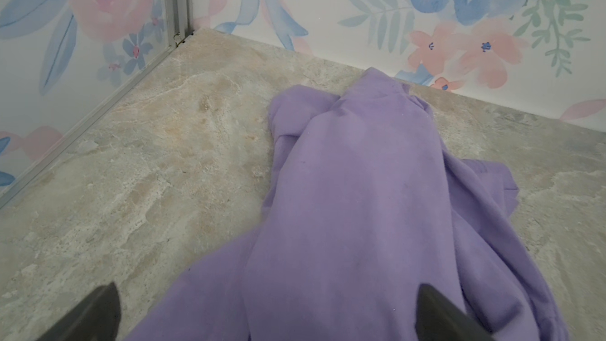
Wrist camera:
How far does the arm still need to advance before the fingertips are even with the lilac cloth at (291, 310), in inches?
about 1.7 in
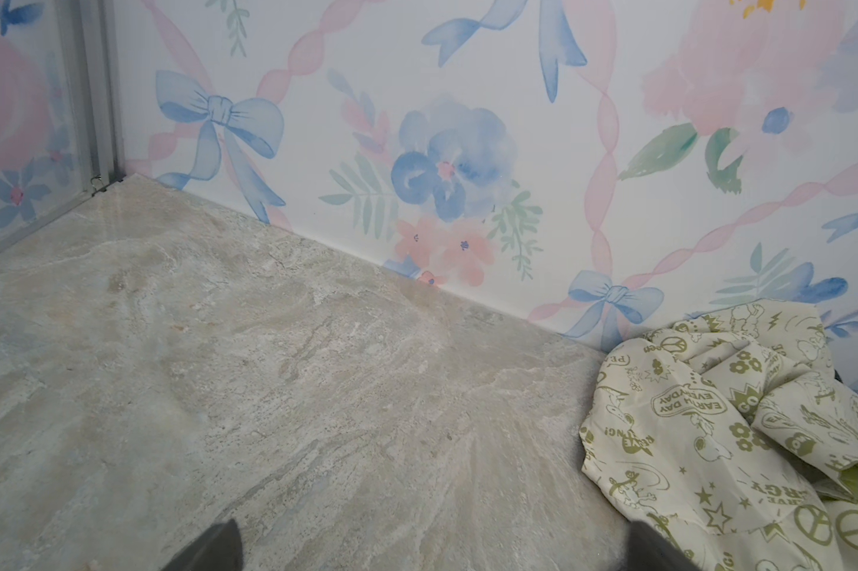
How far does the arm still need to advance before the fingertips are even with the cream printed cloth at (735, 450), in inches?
about 9.0 in
